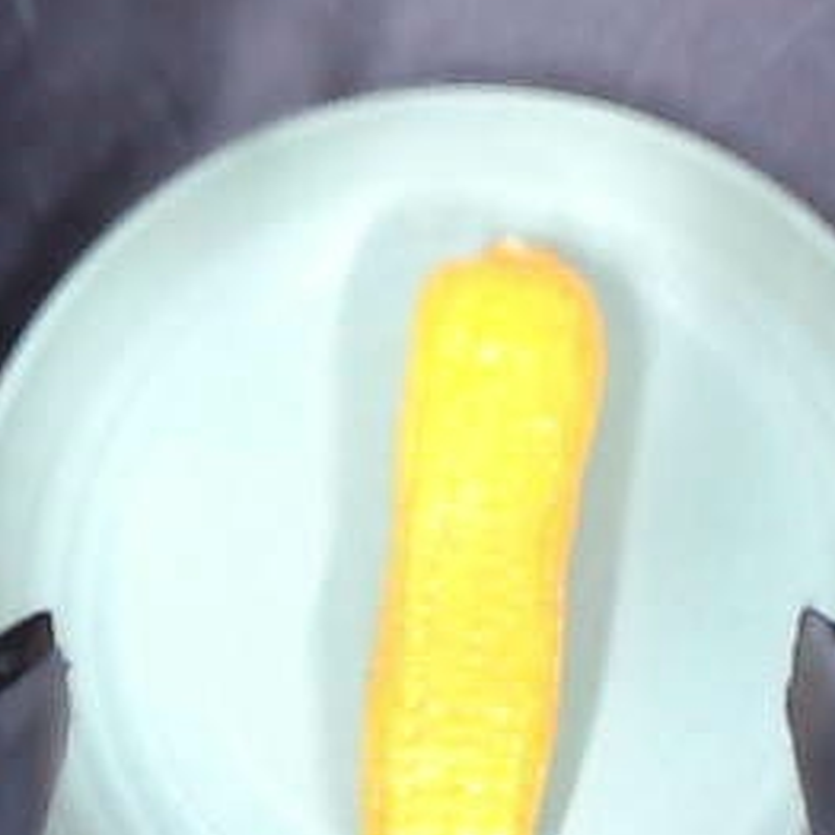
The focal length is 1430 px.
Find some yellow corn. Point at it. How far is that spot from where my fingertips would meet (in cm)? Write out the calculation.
Where the fingertips would meet: pixel (429, 648), depth ≈ 13.4 cm
Yellow corn: pixel (508, 329), depth ≈ 26.9 cm
Ahead = object depth - fingertip depth = 26.9 - 13.4 = 13.5 cm
Right of the fingertips ≈ 1.5 cm
Down from the fingertips ≈ -3.4 cm
Distance = sqrt(ahead^2 + right^2 + down^2) = sqrt(13.5^2 + 1.5^2 + (-3.4)^2) = 14.0 cm
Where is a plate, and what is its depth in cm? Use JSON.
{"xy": [173, 486], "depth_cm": 30.3}
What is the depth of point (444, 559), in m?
0.263
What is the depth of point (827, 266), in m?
0.286
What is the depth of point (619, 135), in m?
0.295
